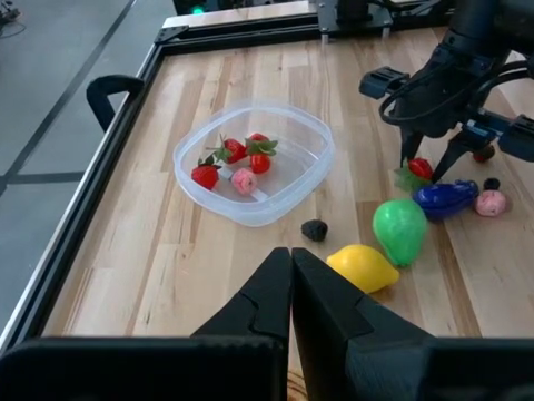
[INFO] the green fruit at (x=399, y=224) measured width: 4.6 cm
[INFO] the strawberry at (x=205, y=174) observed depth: 45.6 cm
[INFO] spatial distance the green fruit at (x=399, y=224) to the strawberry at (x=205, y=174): 24.2 cm
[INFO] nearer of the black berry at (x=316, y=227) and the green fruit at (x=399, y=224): the green fruit
